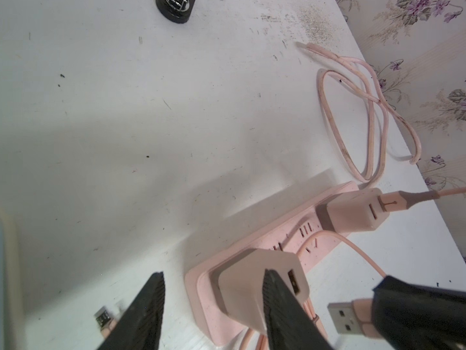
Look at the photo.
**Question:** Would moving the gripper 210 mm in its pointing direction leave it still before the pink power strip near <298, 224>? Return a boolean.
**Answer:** False

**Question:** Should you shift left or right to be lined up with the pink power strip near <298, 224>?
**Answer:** right

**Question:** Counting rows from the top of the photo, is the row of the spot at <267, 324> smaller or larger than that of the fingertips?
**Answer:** Larger

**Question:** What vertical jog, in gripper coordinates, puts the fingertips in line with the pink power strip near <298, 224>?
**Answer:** Down: 50 mm

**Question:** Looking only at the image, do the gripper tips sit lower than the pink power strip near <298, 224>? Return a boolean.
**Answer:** True

